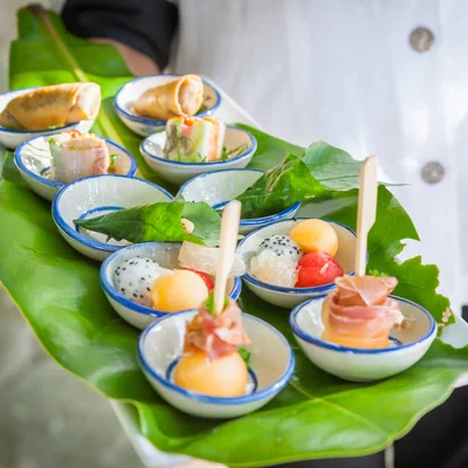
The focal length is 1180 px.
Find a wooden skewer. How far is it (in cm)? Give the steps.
Location: (365, 212)
Edge pixels: (359, 275), (371, 156)
Span in pixels = √((371 - 359)² + (275 - 156)²) = 120 px
Physical span ≈ 6.6 cm
Distance = focal length × physical span / span in pixels = 1180 × 6.6 / 120 = 64.9 cm
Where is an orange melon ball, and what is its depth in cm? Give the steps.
Location: (212, 374)
Edge pixels: (174, 371), (247, 378)
Span in pixels = √((247 - 174)² + (378 - 371)²) = 73 px
Physical span ≈ 3.7 cm
Distance = focal length × physical span / span in pixels = 1180 × 3.7 / 73 = 59.8 cm
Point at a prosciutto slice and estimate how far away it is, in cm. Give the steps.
Location: (362, 308)
Edge pixels: (323, 314), (396, 302)
Span in pixels = √((396 - 323)² + (314 - 302)²) = 74 px
Physical span ≈ 4.0 cm
Distance = focal length × physical span / span in pixels = 1180 × 4.0 / 74 = 63.8 cm
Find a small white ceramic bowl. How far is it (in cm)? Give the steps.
Location: (200, 404)
Edge pixels: (138, 359), (291, 372)
Span in pixels = √((291 - 138)² + (372 - 359)²) = 154 px
Physical span ≈ 8.3 cm
Distance = focal length × physical span / span in pixels = 1180 × 8.3 / 154 = 63.6 cm
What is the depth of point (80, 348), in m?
0.644
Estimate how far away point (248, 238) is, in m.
0.750
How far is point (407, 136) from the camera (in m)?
0.931
